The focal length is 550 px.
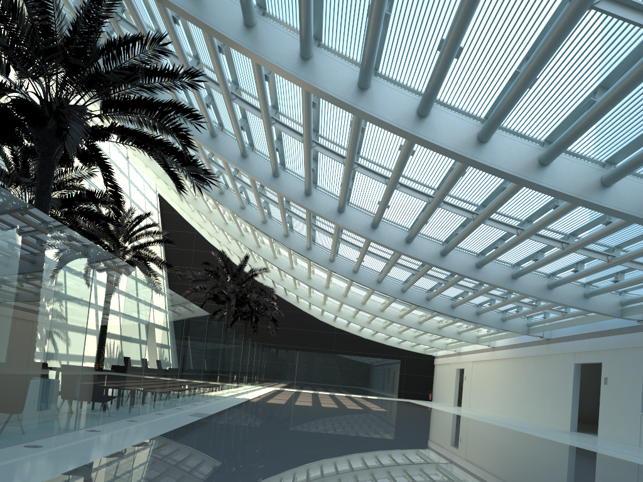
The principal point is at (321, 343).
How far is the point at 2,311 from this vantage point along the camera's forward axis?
221 inches

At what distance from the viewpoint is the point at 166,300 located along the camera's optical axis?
38.2 ft

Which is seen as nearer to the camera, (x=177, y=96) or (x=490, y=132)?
(x=490, y=132)

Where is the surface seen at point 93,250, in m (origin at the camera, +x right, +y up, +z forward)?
(-3.21, 1.31, 7.71)

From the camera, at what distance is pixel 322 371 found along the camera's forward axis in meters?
37.3

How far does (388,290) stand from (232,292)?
32.2ft

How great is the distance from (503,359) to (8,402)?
73.5 ft

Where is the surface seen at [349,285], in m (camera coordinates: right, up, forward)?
(1.18, 2.41, 23.13)

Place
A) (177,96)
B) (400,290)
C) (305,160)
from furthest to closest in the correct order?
(400,290) > (177,96) > (305,160)

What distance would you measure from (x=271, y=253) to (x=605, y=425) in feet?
53.5

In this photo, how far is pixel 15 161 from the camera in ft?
44.1

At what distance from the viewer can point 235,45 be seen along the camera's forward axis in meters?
8.11

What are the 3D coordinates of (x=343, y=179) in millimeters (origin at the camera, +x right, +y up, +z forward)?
(480, 3523, 11780)

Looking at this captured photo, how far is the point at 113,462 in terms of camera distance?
588cm

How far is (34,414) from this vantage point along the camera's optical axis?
6.47m

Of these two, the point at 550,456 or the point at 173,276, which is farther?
the point at 173,276

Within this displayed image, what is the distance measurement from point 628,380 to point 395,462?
10.3 metres

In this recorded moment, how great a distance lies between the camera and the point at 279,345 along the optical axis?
38.7m

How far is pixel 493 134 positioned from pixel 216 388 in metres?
13.5

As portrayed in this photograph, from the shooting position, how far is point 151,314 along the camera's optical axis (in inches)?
422

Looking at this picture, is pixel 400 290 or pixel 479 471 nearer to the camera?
pixel 479 471

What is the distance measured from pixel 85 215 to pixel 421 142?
9738 millimetres

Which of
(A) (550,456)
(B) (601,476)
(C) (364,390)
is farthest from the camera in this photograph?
(C) (364,390)
